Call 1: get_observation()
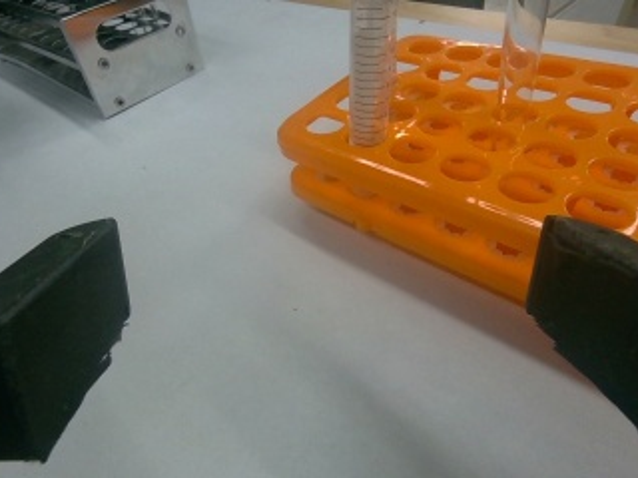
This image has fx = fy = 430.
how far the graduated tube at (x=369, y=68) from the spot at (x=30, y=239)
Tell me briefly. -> approx 207 millimeters
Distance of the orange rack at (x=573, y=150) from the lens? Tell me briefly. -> 166 millimeters or so.
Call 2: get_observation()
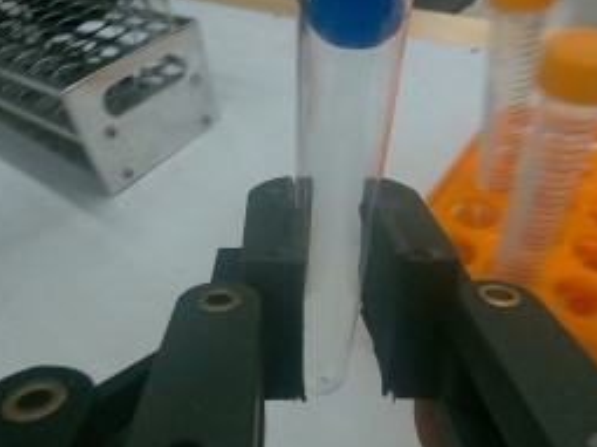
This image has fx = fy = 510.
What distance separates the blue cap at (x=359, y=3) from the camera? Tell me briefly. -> I'd estimate 52 millimeters.
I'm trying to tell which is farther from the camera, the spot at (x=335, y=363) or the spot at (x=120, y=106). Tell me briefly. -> Probably the spot at (x=120, y=106).
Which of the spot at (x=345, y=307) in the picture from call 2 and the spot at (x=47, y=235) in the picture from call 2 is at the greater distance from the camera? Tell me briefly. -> The spot at (x=47, y=235) in the picture from call 2, it's more distant.
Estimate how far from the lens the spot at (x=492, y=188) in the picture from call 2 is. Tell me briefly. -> About 207 millimeters from the camera.
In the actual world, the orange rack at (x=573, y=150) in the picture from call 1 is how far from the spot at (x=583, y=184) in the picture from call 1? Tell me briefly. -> ~20 millimeters
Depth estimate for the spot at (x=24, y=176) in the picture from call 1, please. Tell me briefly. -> I'd say 284 millimeters.
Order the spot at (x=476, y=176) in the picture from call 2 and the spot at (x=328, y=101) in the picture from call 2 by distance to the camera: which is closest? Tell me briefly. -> The spot at (x=328, y=101) in the picture from call 2 is closer.
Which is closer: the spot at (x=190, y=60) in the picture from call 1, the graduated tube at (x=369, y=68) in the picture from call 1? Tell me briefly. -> Pretty sure it's the graduated tube at (x=369, y=68) in the picture from call 1.
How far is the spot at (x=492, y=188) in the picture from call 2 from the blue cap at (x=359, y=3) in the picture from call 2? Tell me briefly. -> Close to 171 millimeters.
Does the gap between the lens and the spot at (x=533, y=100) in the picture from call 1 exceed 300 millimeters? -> no
